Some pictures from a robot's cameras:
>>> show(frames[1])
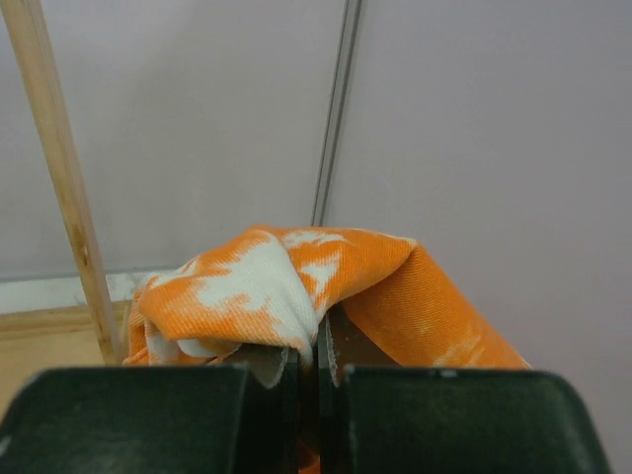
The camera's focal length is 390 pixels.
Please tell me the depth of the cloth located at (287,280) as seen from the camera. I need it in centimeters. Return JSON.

{"value_cm": 9.5}

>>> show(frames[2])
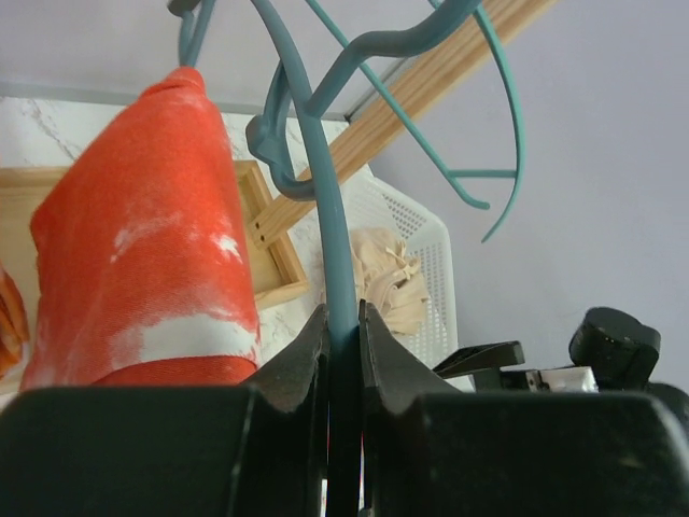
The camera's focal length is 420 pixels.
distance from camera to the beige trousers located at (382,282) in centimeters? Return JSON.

{"value_cm": 70.2}

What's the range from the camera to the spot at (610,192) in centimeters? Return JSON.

{"value_cm": 70.4}

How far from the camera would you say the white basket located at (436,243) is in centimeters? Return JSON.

{"value_cm": 87.1}

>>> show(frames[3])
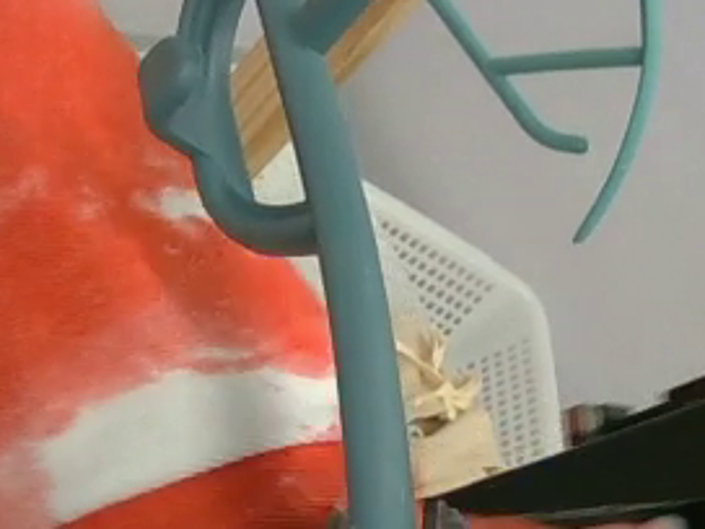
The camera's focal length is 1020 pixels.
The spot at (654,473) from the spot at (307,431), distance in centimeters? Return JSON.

{"value_cm": 7.6}

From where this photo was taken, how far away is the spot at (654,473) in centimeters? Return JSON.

{"value_cm": 19.6}

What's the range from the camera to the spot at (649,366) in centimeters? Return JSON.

{"value_cm": 87.1}

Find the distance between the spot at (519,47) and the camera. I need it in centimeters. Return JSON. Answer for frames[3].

{"value_cm": 95.1}

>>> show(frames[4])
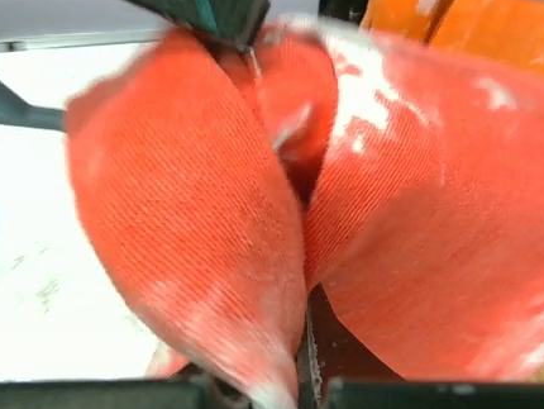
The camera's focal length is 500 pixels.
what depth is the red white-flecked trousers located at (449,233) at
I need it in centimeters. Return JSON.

{"value_cm": 12.8}

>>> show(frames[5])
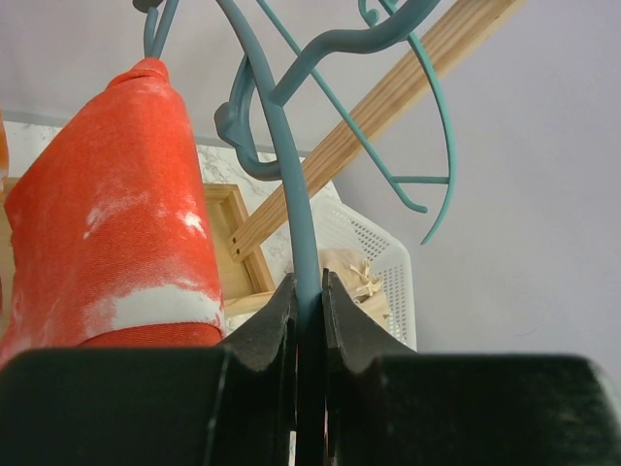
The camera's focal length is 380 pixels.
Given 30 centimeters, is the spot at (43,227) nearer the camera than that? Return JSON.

{"value": true}

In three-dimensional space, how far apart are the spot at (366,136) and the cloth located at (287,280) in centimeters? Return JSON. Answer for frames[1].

{"value_cm": 61.1}

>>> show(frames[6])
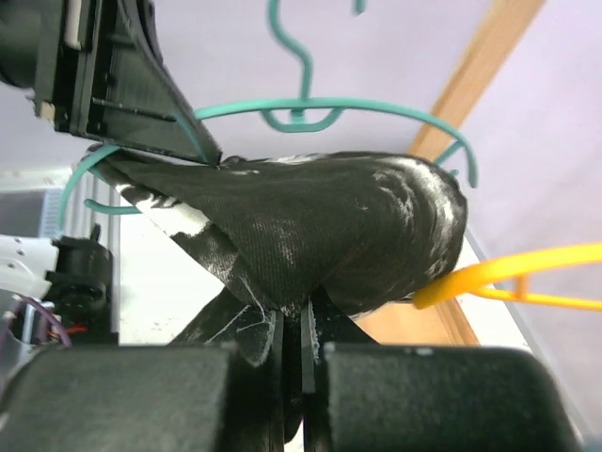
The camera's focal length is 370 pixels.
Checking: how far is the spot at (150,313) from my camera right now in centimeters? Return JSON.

{"value_cm": 59.1}

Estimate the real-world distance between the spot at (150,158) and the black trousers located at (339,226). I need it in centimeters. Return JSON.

{"value_cm": 17.9}

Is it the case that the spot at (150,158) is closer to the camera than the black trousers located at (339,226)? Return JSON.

{"value": false}

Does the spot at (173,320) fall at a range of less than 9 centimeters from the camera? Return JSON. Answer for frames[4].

{"value": true}

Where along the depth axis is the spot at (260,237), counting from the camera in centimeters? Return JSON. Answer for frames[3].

{"value_cm": 14.7}

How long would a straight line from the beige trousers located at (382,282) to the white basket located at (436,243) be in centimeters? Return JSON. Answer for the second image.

{"value_cm": 22.1}

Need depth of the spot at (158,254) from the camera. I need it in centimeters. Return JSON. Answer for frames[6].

{"value_cm": 65.3}

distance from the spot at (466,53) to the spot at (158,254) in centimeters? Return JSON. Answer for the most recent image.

{"value_cm": 55.5}

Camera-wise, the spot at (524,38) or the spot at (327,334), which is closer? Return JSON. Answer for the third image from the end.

{"value": "spot at (327,334)"}

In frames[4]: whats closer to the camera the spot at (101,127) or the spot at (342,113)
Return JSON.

{"value": "spot at (101,127)"}

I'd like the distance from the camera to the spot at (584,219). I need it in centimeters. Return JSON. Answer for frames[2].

{"value_cm": 74.1}

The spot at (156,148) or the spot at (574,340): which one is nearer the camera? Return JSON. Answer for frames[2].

{"value": "spot at (156,148)"}

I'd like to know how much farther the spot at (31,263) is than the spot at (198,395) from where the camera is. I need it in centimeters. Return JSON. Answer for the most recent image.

{"value_cm": 40.5}

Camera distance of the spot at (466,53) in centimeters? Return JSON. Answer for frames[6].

{"value_cm": 38.3}

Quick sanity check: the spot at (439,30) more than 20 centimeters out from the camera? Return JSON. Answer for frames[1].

{"value": true}

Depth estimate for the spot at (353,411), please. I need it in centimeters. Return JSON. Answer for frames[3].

{"value_cm": 11.8}

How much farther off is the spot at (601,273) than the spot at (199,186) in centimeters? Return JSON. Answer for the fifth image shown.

{"value_cm": 43.7}

